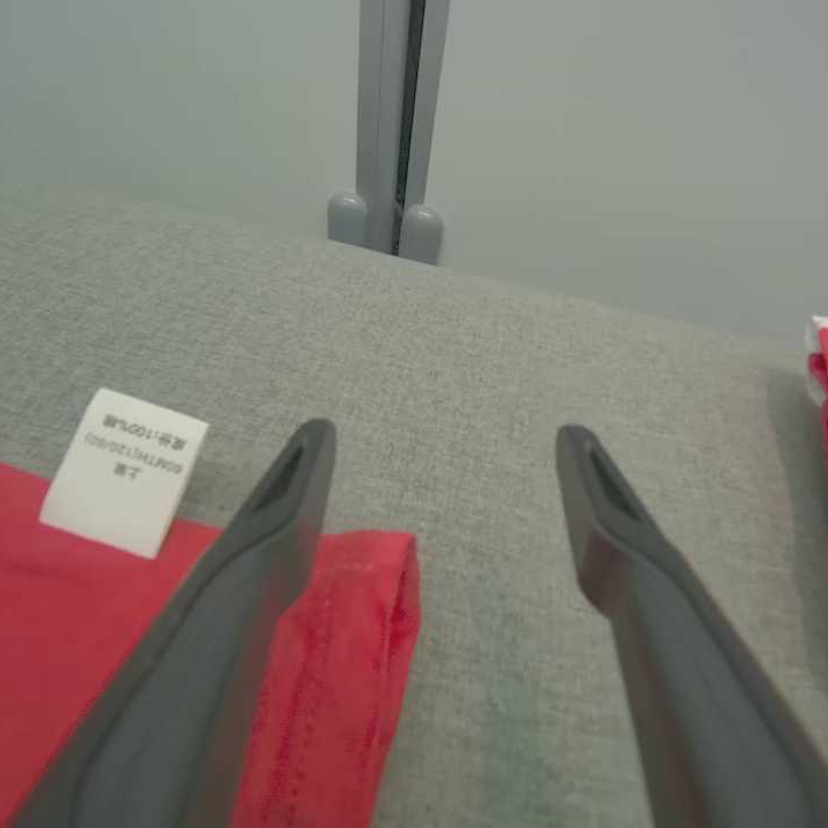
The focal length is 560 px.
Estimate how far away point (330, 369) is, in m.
0.180
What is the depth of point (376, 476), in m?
0.151
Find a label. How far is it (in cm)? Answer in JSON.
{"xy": [119, 484], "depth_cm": 11.8}
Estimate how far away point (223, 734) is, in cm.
6.0
